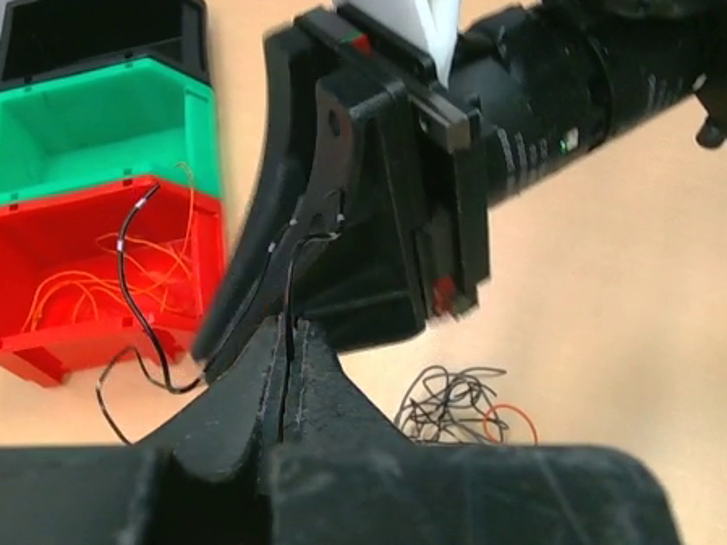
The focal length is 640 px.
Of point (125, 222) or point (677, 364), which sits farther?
point (125, 222)

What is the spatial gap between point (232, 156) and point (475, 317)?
253 millimetres

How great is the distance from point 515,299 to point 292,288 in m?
0.300

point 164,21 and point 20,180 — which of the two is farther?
point 164,21

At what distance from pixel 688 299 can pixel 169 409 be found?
374mm

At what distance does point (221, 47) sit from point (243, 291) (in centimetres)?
47.2

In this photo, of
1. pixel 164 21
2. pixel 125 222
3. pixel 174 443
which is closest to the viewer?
pixel 174 443

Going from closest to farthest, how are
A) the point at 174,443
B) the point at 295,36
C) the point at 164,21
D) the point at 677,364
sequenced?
the point at 174,443 < the point at 295,36 < the point at 677,364 < the point at 164,21

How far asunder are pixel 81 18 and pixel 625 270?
1.740 feet

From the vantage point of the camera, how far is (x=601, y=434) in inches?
16.42

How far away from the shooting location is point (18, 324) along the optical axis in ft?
1.511

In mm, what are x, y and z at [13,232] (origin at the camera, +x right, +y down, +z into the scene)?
(-264, -31, 460)

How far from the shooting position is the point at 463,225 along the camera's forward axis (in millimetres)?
187

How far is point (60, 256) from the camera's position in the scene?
1.625 feet

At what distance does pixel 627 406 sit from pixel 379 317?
0.276 metres

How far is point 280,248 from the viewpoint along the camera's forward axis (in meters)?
0.202

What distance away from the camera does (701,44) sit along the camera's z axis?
0.201 metres

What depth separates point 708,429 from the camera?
413 millimetres

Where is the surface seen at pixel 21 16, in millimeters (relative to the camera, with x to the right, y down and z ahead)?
(-316, -237, 558)

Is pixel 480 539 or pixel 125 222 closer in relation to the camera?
pixel 480 539

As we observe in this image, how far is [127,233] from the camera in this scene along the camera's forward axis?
0.490 meters

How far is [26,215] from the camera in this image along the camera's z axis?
449 mm

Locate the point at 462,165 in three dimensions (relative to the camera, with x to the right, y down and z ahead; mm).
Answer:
(26, -28, 168)
